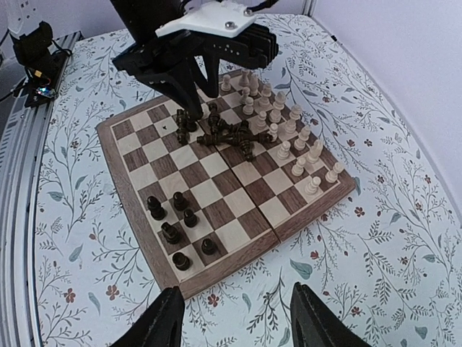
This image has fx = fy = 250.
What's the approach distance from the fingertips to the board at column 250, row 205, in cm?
approx. 18.6 cm
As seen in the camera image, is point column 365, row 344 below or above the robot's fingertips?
below
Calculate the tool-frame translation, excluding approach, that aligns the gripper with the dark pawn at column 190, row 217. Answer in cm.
left by 4.5 cm, then down by 6.6 cm
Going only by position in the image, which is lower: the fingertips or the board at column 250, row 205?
the fingertips
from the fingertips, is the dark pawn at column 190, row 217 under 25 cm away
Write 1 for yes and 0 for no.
1
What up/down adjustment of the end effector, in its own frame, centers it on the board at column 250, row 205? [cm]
down by 7.4 cm
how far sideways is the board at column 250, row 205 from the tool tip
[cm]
right by 2.2 cm
